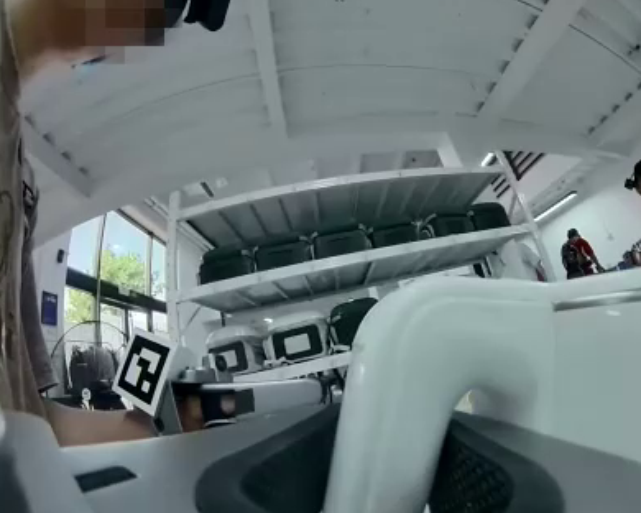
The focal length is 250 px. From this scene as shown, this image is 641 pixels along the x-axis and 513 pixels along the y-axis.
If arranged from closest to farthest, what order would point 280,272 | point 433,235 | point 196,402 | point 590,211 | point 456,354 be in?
point 456,354
point 196,402
point 280,272
point 433,235
point 590,211

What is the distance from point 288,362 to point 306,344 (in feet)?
0.40

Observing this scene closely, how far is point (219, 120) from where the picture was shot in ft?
6.50

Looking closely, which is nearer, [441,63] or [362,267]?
[362,267]

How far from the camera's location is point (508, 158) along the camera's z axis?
3951mm

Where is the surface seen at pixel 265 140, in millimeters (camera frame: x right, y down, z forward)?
(-503, -1000, 2145)

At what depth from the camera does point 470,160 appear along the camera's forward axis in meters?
1.90

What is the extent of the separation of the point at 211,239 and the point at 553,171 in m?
4.80

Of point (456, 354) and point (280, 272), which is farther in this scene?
point (280, 272)

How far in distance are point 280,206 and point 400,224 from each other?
2.236 ft

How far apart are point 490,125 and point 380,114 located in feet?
3.80

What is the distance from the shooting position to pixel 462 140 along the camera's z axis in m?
2.01

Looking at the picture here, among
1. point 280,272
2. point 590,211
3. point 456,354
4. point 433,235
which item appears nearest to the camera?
point 456,354

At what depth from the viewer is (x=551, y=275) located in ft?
3.28

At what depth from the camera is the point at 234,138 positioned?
2.15 m

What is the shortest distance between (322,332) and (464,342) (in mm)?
1182

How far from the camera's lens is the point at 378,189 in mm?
1425

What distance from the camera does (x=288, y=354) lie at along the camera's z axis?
1.17 m

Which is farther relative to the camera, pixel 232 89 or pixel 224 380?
pixel 232 89

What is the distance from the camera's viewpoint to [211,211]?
4.311 feet

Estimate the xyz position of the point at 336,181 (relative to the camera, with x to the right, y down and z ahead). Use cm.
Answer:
(7.2, -39.0, 129.0)

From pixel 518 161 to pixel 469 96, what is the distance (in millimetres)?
3023

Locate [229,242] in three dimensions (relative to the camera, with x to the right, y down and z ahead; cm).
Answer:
(-62.5, -10.0, 173.5)
